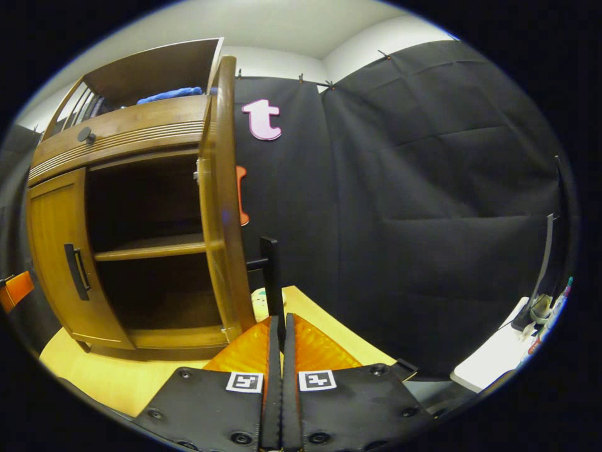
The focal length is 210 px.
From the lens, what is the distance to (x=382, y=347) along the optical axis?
31.53 inches

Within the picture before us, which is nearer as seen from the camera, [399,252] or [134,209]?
[134,209]

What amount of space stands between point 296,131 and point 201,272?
3.185ft

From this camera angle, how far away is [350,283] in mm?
1038

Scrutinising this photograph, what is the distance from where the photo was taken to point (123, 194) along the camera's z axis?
1.840 feet

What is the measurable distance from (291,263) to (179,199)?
66.6cm

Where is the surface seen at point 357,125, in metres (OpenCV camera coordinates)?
(0.318, -0.610, 0.937)

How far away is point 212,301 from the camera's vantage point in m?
0.703

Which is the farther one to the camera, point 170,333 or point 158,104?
point 170,333

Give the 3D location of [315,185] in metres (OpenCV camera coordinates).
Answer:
(0.079, -0.247, 1.067)

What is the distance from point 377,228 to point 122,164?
37.90 inches

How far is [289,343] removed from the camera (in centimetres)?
9.2

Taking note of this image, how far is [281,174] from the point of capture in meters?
1.004

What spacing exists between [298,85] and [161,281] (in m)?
1.545

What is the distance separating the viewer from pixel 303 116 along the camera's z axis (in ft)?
3.438

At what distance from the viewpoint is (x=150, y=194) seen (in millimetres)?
620

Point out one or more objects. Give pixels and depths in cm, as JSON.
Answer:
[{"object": "small plush toy", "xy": [258, 302], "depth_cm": 74.9}]
